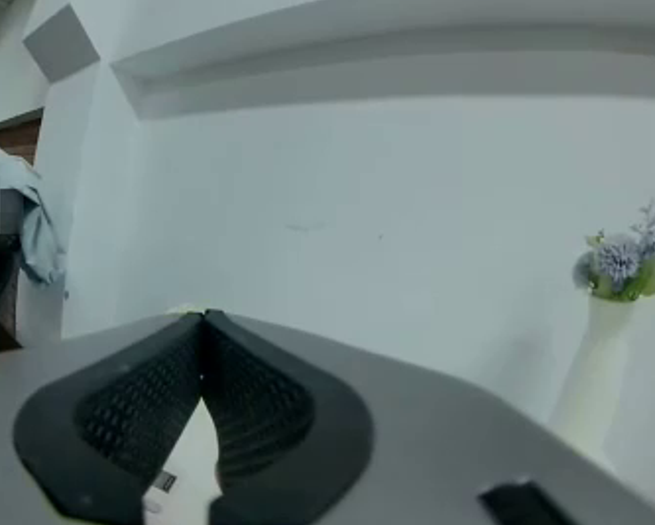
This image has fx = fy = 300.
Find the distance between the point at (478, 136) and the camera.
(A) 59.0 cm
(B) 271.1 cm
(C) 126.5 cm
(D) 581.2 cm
(A) 59.0 cm
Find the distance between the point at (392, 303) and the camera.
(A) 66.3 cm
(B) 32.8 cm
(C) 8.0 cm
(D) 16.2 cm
(A) 66.3 cm
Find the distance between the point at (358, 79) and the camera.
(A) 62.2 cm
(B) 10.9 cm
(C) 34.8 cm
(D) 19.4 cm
(A) 62.2 cm
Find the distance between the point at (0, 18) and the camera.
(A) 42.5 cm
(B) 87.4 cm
(B) 87.4 cm
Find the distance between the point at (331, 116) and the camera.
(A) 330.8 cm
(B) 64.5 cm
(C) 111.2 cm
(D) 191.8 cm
(B) 64.5 cm
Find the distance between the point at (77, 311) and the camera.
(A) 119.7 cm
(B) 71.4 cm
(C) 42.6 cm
(B) 71.4 cm
